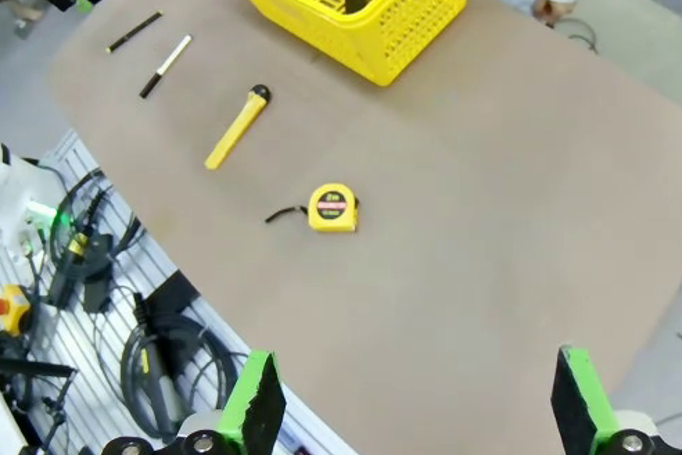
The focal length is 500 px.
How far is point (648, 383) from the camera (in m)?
1.312
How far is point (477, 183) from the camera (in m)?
0.616
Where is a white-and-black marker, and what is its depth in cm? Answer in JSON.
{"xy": [183, 43], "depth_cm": 78.1}
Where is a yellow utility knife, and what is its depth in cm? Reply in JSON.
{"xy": [257, 99], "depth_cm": 69.6}
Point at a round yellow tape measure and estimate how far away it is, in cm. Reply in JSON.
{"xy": [331, 210], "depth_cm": 61.0}
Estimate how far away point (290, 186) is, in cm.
65.5
